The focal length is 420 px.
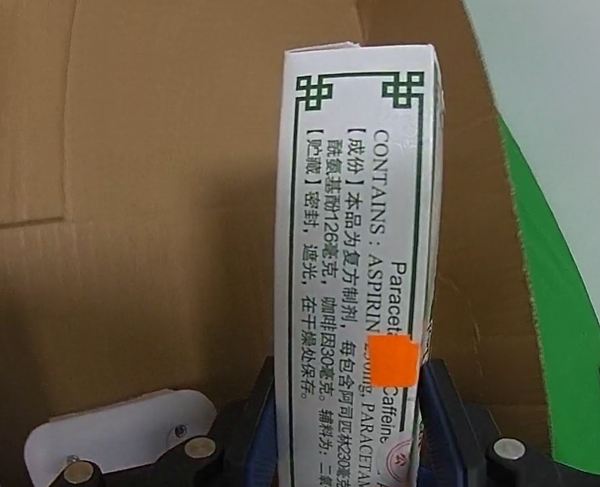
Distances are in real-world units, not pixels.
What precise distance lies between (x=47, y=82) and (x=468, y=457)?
16.7 cm

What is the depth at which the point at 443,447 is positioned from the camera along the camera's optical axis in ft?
0.25

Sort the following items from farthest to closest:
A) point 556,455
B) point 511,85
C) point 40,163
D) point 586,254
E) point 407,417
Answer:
point 511,85
point 586,254
point 556,455
point 40,163
point 407,417

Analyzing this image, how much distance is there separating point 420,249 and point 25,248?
0.12m

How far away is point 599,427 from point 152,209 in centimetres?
48.6

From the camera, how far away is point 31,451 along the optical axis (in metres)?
0.09

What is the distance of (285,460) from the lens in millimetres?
101

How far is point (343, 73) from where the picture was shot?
94 millimetres

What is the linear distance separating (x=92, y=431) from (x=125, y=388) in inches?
0.77

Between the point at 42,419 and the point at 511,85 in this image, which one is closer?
the point at 42,419

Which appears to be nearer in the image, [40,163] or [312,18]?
[40,163]

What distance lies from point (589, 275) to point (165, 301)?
1.933 feet

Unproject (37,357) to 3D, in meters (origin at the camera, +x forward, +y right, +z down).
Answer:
(0.106, -0.082, 0.034)

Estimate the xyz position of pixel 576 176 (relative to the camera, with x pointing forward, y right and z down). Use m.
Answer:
(0.507, 0.402, -0.105)

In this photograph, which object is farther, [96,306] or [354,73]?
[96,306]

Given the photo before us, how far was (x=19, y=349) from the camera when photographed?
0.10 m

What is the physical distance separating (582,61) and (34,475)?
715 millimetres

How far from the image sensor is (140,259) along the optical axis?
0.438ft

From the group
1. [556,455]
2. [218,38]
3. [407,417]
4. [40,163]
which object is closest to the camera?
[407,417]

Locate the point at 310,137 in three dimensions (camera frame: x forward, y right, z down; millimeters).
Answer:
(97, 2, -25)

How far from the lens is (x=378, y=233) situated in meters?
0.09

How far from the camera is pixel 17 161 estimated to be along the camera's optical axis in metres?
0.11

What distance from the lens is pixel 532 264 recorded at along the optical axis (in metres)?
0.39
